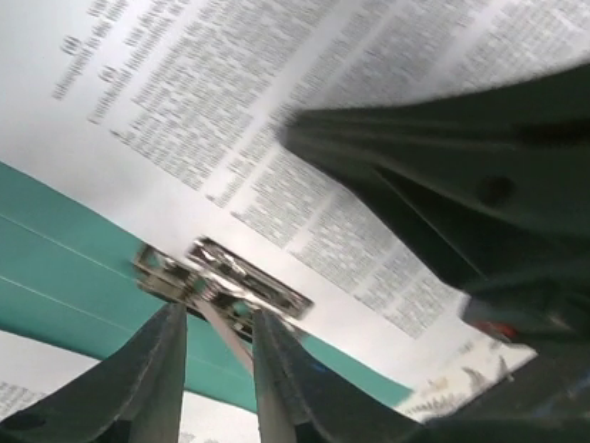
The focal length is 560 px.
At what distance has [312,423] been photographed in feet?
0.236

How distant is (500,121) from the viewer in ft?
0.489

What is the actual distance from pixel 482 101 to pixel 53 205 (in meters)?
0.132

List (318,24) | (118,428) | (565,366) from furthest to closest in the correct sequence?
1. (565,366)
2. (318,24)
3. (118,428)

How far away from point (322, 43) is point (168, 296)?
0.108 m

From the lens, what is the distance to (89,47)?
158 mm

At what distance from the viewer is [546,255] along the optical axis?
0.150 meters

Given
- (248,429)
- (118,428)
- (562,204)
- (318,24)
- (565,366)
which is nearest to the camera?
(118,428)

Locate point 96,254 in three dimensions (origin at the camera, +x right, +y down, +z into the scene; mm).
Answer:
(-71, 12, 192)

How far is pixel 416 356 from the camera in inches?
12.41

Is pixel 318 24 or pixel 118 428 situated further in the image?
pixel 318 24

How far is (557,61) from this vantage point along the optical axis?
0.806 feet

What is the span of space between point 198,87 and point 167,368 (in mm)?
101

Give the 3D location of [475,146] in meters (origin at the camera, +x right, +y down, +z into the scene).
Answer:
(0.046, -0.019, 0.151)

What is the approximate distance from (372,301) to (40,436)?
0.220 metres

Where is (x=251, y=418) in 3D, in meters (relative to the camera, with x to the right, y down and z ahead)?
(-0.022, 0.101, 0.280)

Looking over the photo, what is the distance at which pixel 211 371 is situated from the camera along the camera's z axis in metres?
0.249

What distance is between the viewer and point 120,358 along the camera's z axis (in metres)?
0.098

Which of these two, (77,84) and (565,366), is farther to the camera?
(565,366)

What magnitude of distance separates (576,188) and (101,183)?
0.134 metres

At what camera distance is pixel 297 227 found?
0.227 meters

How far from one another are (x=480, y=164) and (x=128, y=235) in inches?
4.60

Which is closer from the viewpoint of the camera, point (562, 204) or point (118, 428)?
point (118, 428)
